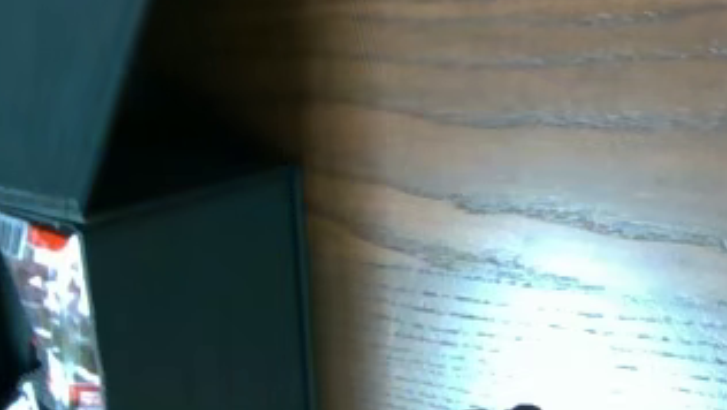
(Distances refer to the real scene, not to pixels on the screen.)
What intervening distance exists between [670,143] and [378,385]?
0.135 m

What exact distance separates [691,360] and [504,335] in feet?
0.188

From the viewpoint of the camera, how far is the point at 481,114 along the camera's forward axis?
214 millimetres

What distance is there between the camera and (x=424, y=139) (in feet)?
0.748

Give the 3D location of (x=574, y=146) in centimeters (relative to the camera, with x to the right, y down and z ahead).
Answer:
(5.8, -1.6, 19.8)

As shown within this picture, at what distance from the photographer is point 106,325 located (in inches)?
8.39

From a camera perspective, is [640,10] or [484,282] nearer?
[640,10]

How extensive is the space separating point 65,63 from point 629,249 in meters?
0.162

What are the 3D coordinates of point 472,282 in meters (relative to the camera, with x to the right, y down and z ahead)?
(0.034, 0.024, 0.230)

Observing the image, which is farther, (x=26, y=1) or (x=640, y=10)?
(x=26, y=1)

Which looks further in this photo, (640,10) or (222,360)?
(222,360)

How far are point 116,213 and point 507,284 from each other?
11.0 centimetres

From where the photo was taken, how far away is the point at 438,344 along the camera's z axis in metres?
0.244

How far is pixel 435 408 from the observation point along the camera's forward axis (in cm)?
25.1

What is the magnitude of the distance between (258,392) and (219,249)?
0.183ft

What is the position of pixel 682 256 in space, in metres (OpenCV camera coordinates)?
(0.084, 0.014, 0.187)

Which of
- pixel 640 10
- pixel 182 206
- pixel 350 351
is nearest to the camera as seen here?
pixel 640 10

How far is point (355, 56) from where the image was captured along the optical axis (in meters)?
0.237

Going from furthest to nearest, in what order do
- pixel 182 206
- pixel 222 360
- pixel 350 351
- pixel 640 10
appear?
pixel 350 351 → pixel 222 360 → pixel 182 206 → pixel 640 10

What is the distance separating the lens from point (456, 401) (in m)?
0.245

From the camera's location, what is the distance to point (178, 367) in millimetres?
233

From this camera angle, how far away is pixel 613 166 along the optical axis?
0.634 ft

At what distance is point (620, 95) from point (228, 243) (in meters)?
0.127
